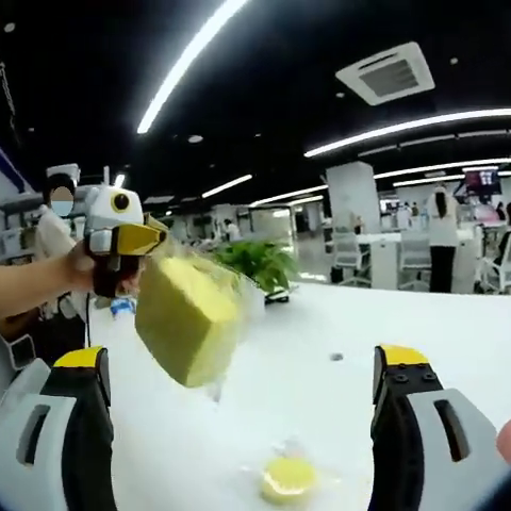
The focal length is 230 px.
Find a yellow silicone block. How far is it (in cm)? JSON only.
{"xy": [187, 316], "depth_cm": 13.1}
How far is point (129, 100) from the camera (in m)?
2.071
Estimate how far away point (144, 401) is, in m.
0.403
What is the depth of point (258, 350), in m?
0.615
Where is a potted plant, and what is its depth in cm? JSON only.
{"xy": [263, 261], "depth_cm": 81.0}
